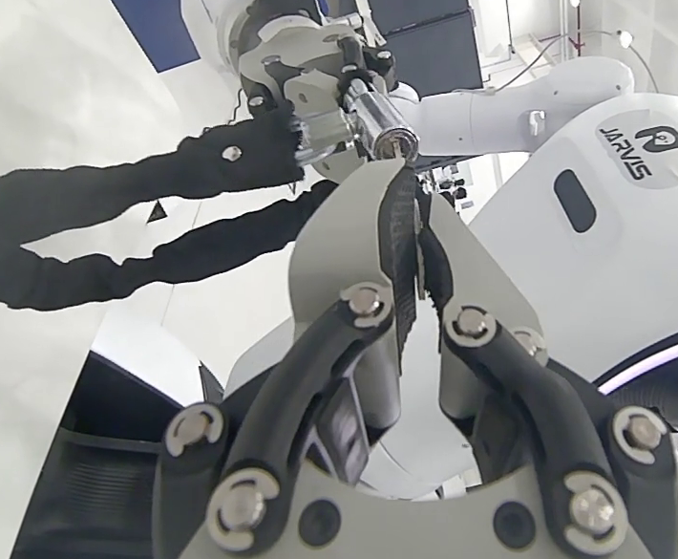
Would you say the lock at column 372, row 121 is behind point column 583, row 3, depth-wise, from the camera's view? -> No
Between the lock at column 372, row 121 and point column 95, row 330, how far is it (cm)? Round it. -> 36 cm
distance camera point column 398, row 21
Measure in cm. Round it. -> 342 cm
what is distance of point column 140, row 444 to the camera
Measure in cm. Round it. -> 86 cm
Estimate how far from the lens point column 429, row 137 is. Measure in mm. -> 568 mm
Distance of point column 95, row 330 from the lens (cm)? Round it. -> 43 cm
